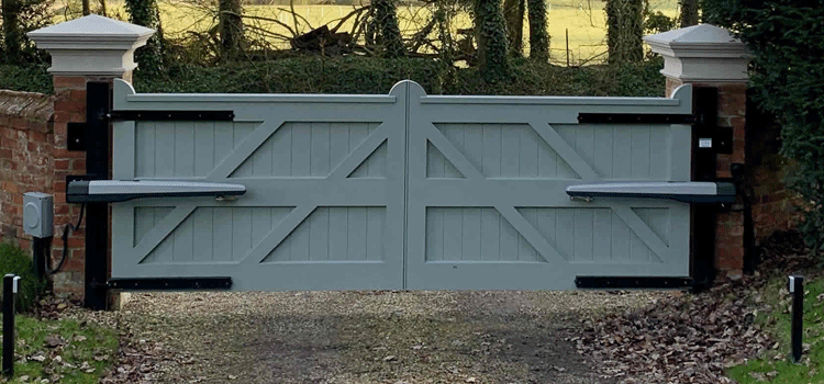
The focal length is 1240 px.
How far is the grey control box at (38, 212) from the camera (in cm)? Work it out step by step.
Edge pixels: (38, 192), (38, 238)
True size ≈ 32.7 cm
Size in pixels = 238 - 192 = 46 px
Distance = focal length · true size / size in pixels = 1240 · 32.7 / 46 = 881.5 cm
